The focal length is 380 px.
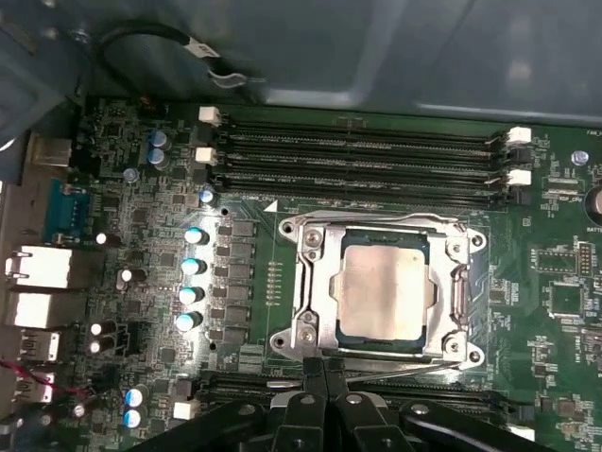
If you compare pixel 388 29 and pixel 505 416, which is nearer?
pixel 388 29

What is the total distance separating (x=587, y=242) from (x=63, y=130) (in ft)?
0.866

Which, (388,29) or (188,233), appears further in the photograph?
(188,233)

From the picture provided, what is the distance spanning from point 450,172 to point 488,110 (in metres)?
0.036

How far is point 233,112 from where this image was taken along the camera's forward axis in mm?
193

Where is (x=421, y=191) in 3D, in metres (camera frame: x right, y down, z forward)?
(0.060, -0.017, 0.188)

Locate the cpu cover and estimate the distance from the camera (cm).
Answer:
(311, 283), 17.8 cm

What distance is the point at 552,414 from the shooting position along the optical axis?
17.7 cm

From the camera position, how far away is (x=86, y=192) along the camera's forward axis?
188 mm

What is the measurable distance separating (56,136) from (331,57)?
132 mm

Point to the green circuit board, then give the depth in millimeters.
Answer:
(565,253), 186 millimeters

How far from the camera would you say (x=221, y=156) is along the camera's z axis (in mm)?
178

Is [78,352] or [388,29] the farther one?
[78,352]

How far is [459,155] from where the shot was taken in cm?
18.8

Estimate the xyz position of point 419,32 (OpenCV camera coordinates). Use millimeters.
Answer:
(42, -69, 133)

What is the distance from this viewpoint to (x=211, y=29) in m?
0.144

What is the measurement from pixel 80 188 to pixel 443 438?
0.189 metres

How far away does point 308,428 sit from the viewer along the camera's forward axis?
9.0 centimetres

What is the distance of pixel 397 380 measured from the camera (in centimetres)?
17.7
